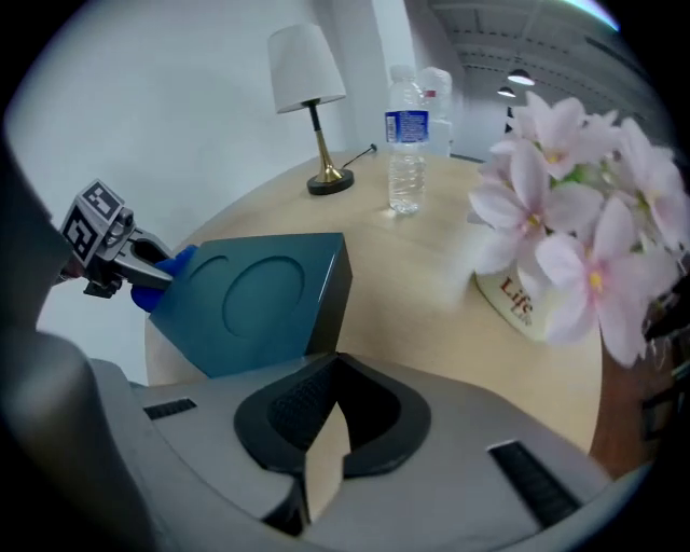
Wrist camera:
1. Of the two, the point at column 409, row 221 and the point at column 415, row 265, which one is farther back? Tell me briefly.
The point at column 409, row 221, it's more distant.
2. Am I right that the point at column 356, row 159 is closer to the camera than the point at column 406, row 254, or not?
no
3. Find the distance between the point at column 458, row 155 and the camera. Tell me briefly.
Its depth is about 321.6 cm.
4. From the camera's point of view, is the point at column 447, row 362 or the point at column 386, row 207 farther away? Tell me briefly.
That's the point at column 386, row 207.
5. From the point at column 409, row 221, how far is the point at column 415, row 265? Tell me briefly.
Straight line: 9.9 cm.
